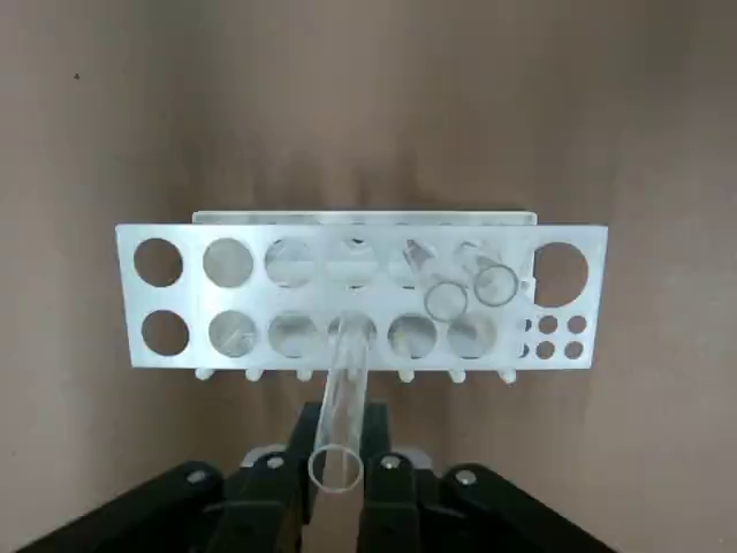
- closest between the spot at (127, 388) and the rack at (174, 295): the rack at (174, 295)
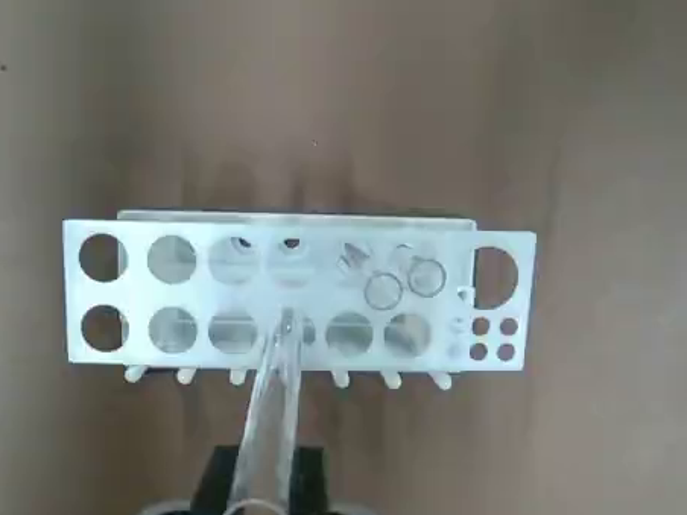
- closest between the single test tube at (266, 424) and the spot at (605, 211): the single test tube at (266, 424)
